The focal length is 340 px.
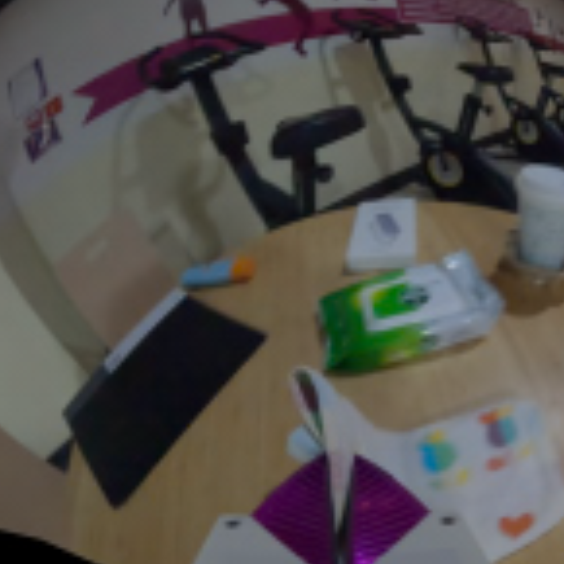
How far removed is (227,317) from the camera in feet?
1.693

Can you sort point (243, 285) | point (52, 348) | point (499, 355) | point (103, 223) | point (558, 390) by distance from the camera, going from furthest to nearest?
1. point (52, 348)
2. point (103, 223)
3. point (243, 285)
4. point (499, 355)
5. point (558, 390)

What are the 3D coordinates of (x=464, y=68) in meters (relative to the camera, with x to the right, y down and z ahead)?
(0.838, -1.139, 1.281)

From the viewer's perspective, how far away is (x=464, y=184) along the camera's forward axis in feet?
5.699

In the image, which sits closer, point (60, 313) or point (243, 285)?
point (243, 285)

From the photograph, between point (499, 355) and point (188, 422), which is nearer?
point (499, 355)

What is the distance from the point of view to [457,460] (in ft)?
0.789

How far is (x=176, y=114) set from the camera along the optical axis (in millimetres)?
1604

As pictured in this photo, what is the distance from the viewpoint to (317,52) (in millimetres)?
1770

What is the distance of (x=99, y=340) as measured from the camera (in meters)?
1.819

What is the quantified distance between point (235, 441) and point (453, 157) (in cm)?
189.5

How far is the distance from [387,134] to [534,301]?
2.250 meters

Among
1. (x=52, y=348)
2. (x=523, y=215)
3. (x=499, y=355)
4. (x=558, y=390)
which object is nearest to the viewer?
(x=558, y=390)

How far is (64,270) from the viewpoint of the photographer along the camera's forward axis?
1031mm

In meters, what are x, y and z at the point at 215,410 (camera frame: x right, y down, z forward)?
(-0.086, 0.153, 0.393)

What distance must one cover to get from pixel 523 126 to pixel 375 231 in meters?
2.747

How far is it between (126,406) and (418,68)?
2748mm

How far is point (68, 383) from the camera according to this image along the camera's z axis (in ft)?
4.346

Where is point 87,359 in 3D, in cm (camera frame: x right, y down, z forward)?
(-100.8, 34.4, 148.9)

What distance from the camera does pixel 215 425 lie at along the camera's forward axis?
375 millimetres

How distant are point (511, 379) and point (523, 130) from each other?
2.942m

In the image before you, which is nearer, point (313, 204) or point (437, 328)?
point (437, 328)

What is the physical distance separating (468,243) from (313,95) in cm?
181.6
